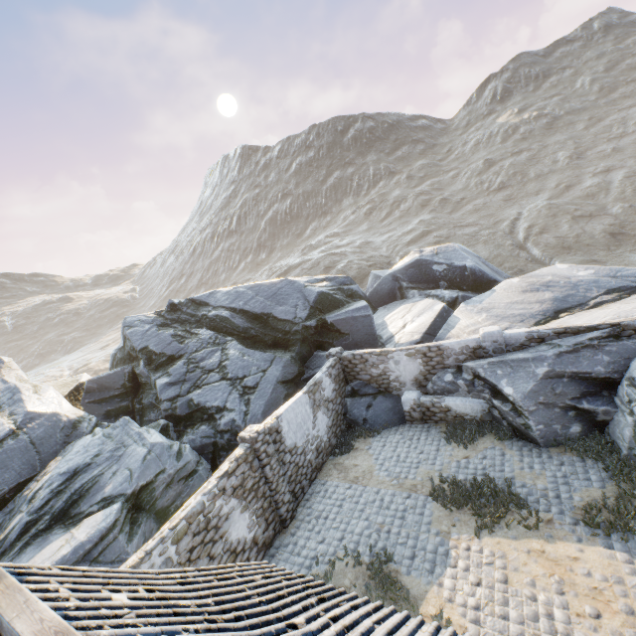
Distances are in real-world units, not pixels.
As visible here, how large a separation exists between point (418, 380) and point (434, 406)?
1251 mm

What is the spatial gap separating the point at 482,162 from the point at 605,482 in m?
64.8

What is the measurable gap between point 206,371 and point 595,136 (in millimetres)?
68746

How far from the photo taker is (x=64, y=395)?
666 inches

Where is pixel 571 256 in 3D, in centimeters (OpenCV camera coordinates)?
(2323, -559, 2909)

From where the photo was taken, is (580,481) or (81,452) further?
(81,452)

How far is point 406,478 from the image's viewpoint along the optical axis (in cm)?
1031

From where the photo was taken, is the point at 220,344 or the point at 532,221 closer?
the point at 220,344

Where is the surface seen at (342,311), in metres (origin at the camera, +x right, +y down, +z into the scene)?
(1.29, -0.34, 16.81)

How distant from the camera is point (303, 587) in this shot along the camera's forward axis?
14.6ft

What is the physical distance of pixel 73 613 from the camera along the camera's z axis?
2.34 m

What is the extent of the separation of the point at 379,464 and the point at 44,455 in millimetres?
12827

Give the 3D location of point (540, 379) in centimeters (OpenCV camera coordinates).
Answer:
(704, 194, 1008)

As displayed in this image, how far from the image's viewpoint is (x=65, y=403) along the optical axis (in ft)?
48.2

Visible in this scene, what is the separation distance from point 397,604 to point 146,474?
8.25 m

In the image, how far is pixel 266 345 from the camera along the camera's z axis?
17000mm

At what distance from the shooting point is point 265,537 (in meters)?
9.17

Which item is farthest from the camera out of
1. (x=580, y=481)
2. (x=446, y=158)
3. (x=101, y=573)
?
(x=446, y=158)

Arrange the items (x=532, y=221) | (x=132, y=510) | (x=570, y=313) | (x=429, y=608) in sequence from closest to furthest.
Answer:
(x=429, y=608), (x=132, y=510), (x=570, y=313), (x=532, y=221)

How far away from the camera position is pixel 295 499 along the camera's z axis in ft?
34.3

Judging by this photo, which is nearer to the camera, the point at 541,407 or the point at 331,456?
the point at 541,407

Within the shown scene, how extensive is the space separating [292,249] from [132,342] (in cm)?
6046

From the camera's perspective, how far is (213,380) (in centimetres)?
1447
